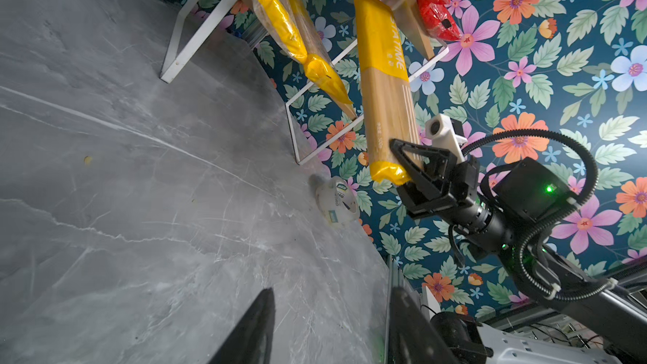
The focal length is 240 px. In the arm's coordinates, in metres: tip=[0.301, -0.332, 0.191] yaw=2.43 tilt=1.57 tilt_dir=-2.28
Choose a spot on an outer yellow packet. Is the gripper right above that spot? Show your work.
Outer yellow packet: pixel (389, 108)
Spot straight below the gripper: below the picture
Gap right in the picture ≈ 0.045 m
Gap up in the picture ≈ 0.260 m
Picture right, in the arm's axes = (cos(yaw), sin(yaw)) = (cos(2.43), sin(2.43)) = (-0.757, 0.653)
Picture up, in the arm's axes = (-sin(yaw), cos(yaw)) = (-0.653, -0.757)
Move = gap right * picture right + gap up * picture up = 0.045 * (-0.757, 0.653) + 0.260 * (-0.653, -0.757) = (-0.204, -0.167) m
Goal = tip + move = (0.301, -0.332) + (-0.204, -0.167) = (0.097, -0.499) m
Length of the move = sqrt((-0.204)^2 + (-0.167)^2) = 0.264 m
Lined up (within 0.02 m)? 0.264 >= 0.02, so no
